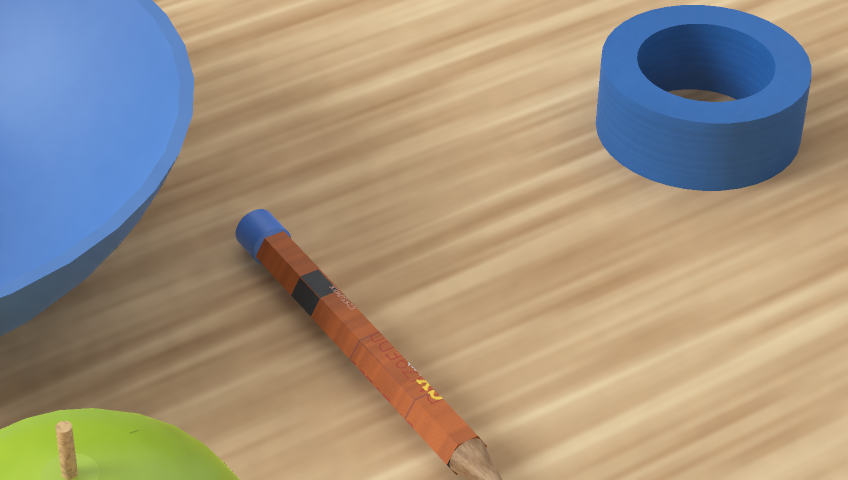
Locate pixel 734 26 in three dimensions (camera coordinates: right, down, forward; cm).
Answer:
(7.4, -5.1, 48.9)

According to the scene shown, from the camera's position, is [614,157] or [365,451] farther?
[614,157]

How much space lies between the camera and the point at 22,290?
379mm

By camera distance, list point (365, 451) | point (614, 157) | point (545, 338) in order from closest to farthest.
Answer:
point (365, 451)
point (545, 338)
point (614, 157)

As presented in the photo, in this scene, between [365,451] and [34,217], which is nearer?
[365,451]

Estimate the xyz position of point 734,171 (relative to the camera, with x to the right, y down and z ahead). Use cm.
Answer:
(7.0, -1.6, 46.8)

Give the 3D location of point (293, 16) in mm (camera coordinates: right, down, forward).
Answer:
(-33, -57, 523)

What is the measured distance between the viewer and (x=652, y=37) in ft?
1.595

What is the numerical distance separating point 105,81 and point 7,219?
3.8 centimetres

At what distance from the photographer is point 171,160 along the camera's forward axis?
0.409 metres

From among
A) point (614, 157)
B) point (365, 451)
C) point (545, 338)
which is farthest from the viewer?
point (614, 157)

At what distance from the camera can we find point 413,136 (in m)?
0.485

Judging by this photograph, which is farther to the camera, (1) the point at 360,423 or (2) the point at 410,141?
(2) the point at 410,141

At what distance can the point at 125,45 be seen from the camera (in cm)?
45.6

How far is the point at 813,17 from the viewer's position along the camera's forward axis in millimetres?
527

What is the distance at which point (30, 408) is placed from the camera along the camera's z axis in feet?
1.350

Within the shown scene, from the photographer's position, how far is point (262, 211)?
44.7 centimetres

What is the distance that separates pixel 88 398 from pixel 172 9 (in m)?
0.143

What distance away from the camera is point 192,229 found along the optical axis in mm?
456

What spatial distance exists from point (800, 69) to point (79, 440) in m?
0.218

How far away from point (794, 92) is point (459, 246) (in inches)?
3.35

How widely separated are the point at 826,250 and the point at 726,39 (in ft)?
0.209

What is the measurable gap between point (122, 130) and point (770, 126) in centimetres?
14.4
